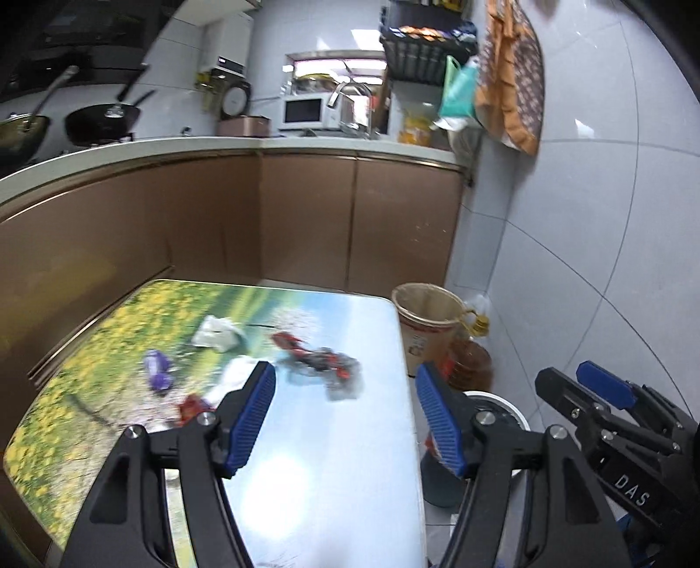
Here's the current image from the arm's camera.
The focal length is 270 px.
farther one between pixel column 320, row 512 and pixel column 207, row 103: Pixel column 207, row 103
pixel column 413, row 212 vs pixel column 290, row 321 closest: Pixel column 290, row 321
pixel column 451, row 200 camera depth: 101.3 cm
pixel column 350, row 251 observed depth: 121.8 cm
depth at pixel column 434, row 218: 107.0 cm
